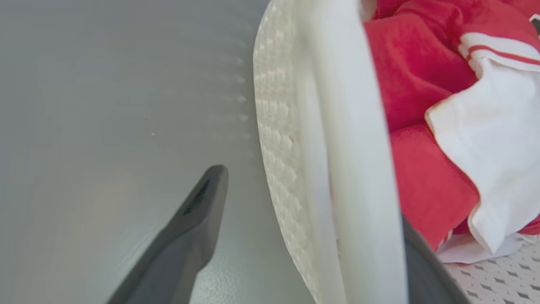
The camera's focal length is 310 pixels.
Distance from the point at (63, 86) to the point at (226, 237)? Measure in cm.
13.1
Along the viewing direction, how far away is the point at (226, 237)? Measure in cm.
20.9
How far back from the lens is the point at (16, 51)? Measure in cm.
15.4
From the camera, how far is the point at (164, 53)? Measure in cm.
17.9
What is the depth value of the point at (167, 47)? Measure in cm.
17.9
